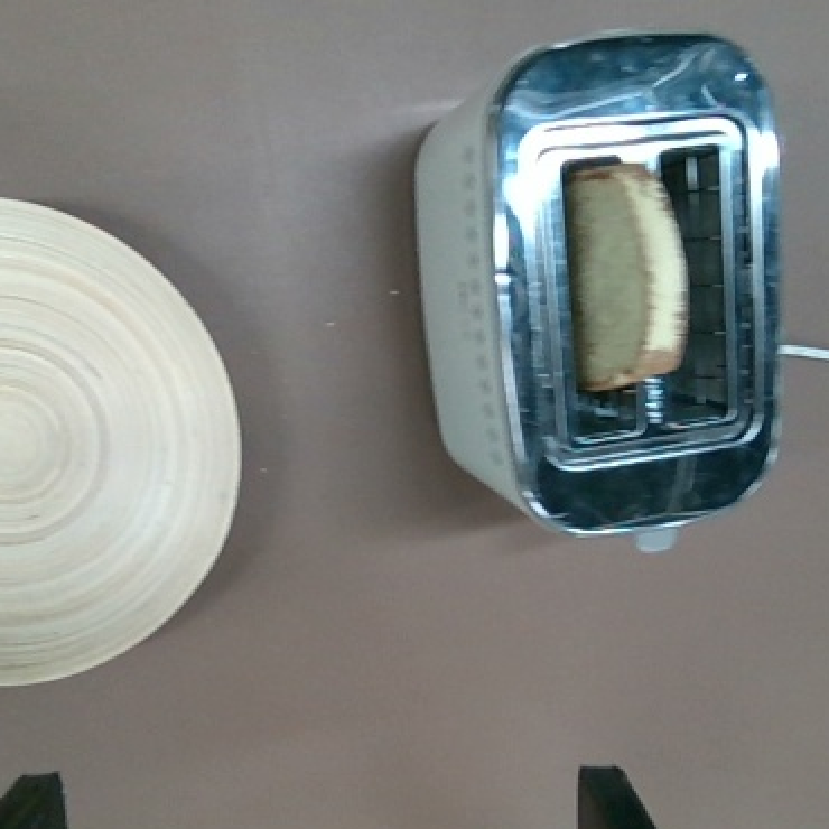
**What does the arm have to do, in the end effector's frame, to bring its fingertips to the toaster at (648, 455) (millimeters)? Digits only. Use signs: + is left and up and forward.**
[-152, 33, 291]

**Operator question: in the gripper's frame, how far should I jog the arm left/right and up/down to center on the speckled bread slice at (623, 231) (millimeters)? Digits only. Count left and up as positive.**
[-125, 141]

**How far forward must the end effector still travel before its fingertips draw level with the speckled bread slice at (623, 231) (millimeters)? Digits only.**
251

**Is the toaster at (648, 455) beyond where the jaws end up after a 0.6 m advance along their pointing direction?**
nope

